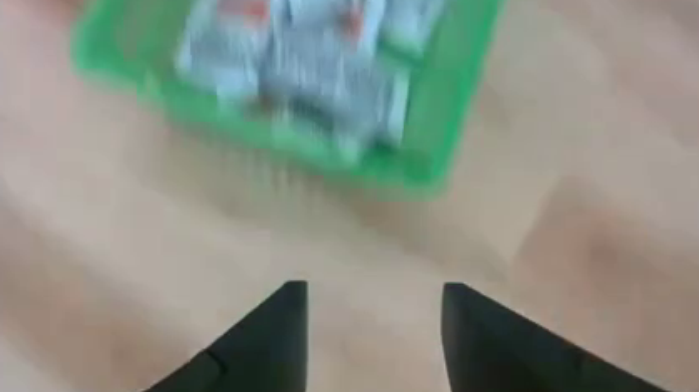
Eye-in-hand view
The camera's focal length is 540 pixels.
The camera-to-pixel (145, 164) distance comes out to 21 cm.
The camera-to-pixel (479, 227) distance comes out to 21 cm.
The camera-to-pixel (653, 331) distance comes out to 21 cm.
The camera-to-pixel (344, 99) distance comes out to 20 cm.
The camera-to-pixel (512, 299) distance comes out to 21 cm.
